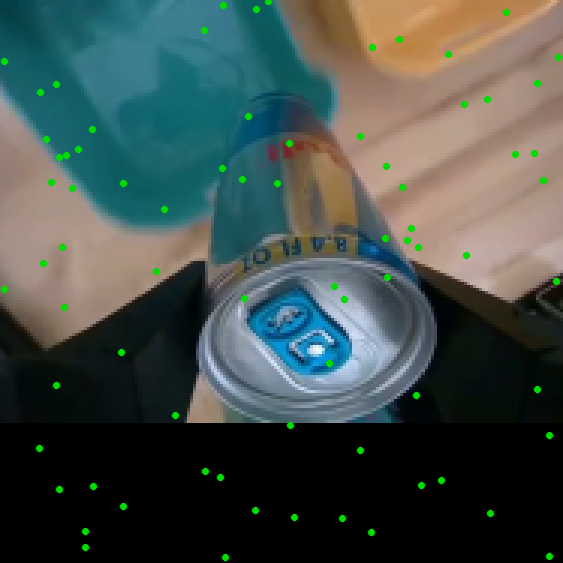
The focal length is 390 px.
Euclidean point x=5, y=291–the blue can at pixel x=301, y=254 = 29.5 centimetres.
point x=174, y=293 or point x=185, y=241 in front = Point x=174, y=293.
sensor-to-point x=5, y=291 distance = 27.8 centimetres.
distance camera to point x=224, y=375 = 8.6 centimetres.
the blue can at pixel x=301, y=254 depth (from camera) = 7.6 centimetres.
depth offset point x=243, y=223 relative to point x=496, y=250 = -28.8 centimetres.
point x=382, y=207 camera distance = 33.3 centimetres.
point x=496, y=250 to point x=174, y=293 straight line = 37.7 centimetres.
